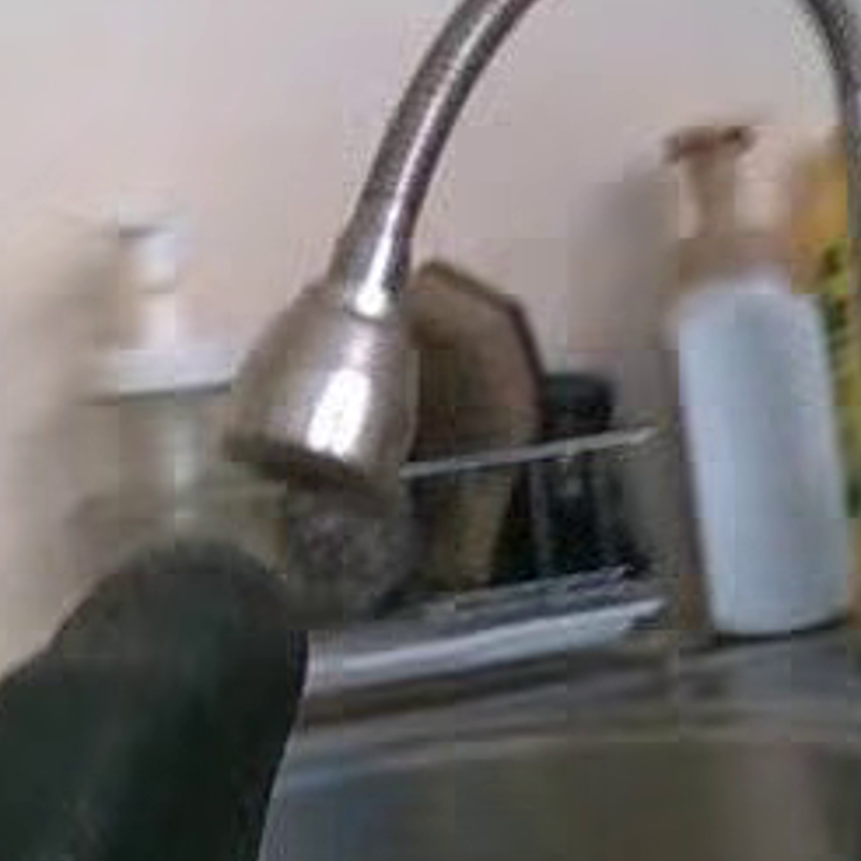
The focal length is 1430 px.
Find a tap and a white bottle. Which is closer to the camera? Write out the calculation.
Tap: at (330, 376), depth ~ 31.0 cm
White bottle: at (743, 330), depth ~ 53.8 cm
Compare the depths: 31.0 < 53.8
Answer: tap
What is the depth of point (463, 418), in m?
0.506
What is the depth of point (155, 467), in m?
0.506
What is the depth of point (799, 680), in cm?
49.7
